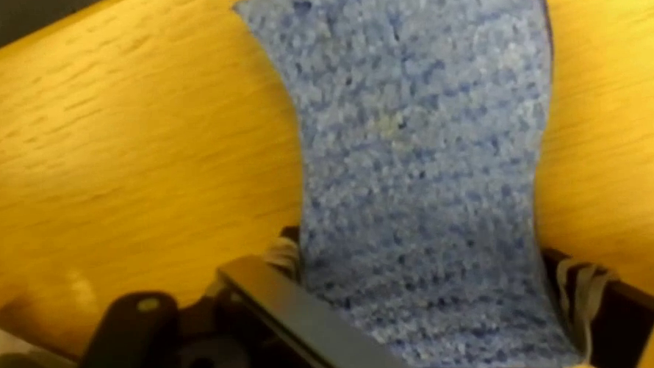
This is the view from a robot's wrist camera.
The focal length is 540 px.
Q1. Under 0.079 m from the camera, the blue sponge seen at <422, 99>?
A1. nope

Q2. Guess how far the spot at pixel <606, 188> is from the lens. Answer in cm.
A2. 15.2 cm

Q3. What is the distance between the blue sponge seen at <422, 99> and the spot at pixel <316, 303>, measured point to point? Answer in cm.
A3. 5.6 cm

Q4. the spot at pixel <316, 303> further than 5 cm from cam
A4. yep

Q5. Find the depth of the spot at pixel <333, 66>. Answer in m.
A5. 0.131 m

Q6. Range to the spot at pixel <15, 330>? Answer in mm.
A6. 184 mm

